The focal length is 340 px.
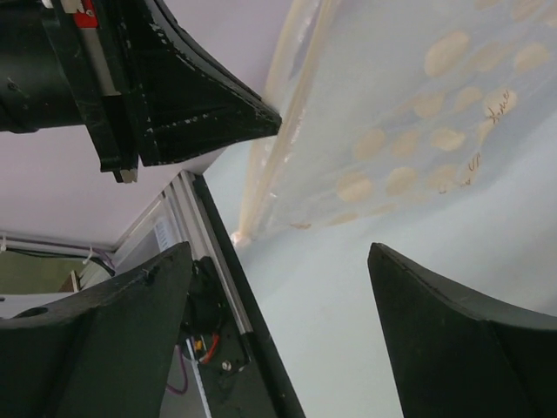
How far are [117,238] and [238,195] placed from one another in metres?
0.38

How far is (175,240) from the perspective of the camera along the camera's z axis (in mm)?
685

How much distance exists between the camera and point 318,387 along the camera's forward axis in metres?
0.44

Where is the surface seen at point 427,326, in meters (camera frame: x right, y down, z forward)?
(0.040, 0.032, 0.090)

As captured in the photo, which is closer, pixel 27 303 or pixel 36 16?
pixel 36 16

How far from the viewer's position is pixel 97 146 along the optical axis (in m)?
0.17

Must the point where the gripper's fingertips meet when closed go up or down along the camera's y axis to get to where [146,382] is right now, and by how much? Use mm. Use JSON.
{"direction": "down", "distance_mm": 37}

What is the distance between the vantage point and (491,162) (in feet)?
1.25

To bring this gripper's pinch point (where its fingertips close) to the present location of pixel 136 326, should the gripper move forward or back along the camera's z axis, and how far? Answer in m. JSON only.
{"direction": "back", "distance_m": 0.055}

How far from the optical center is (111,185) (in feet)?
2.24

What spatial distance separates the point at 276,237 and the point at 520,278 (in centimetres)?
32.1

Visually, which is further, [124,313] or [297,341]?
[297,341]

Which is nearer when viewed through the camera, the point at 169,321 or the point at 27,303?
the point at 169,321

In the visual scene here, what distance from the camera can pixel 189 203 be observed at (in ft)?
2.25

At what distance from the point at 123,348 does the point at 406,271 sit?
85 mm

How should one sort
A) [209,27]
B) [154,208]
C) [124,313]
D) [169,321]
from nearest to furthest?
[124,313] < [169,321] < [209,27] < [154,208]

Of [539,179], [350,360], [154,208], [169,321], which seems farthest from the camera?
[154,208]

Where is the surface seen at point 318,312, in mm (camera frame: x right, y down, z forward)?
(53, 144, 464)

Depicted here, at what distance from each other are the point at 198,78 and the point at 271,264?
387mm

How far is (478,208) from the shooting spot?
37.9 cm

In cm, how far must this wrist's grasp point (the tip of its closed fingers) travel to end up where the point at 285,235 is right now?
38.1

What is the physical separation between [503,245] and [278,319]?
1.003 feet

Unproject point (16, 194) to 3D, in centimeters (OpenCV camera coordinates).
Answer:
(-47.4, -2.2, 60.7)

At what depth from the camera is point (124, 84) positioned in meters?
0.16

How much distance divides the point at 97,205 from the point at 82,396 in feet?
2.36

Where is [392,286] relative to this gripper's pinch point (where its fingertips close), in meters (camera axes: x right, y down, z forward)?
(0.041, 0.011, -0.031)

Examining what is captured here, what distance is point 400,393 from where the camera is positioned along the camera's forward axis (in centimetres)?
11.1
